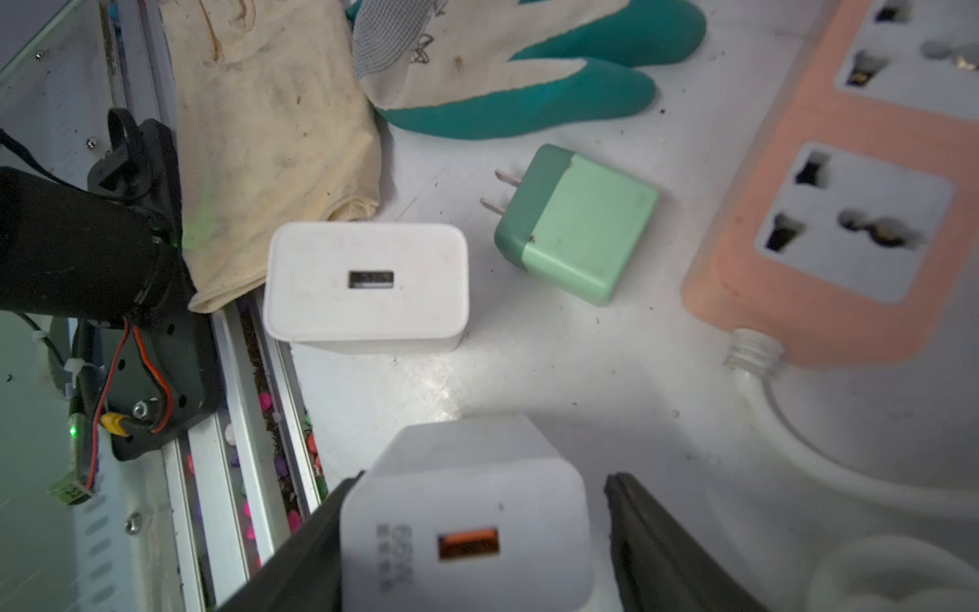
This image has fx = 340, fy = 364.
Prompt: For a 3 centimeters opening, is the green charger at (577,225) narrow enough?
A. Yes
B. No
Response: B. No

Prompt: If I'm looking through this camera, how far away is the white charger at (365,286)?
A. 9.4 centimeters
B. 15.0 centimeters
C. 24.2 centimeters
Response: A. 9.4 centimeters

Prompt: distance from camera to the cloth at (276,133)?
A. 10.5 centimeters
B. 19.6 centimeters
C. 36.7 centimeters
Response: B. 19.6 centimeters

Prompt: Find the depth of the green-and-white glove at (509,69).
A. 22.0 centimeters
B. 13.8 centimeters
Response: B. 13.8 centimeters

